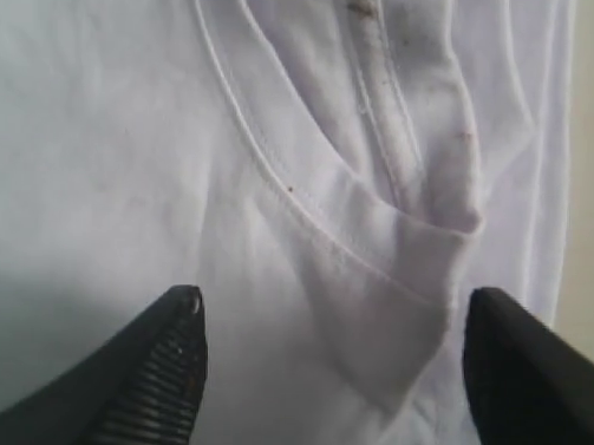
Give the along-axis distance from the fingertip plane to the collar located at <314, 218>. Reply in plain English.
The collar located at <314, 218> lies ahead of the gripper tips, along the gripper axis, by 4.3 cm.
